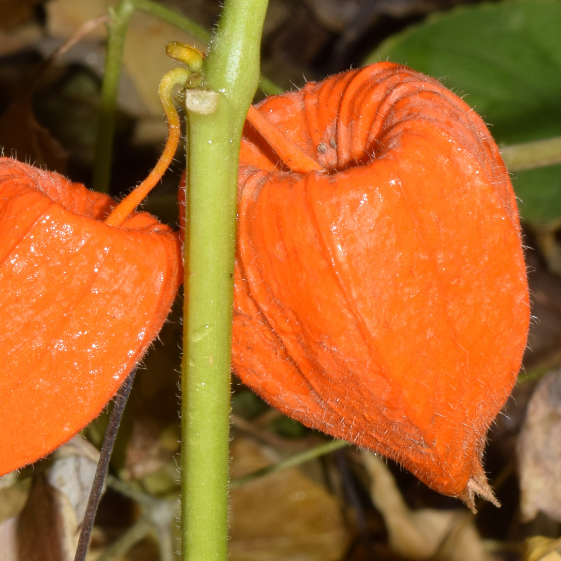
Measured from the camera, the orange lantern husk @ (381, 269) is fifteen centimetres away.
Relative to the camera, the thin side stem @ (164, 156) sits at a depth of fifteen centimetres.
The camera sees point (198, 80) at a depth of fifteen centimetres.
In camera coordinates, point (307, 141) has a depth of eighteen centimetres.
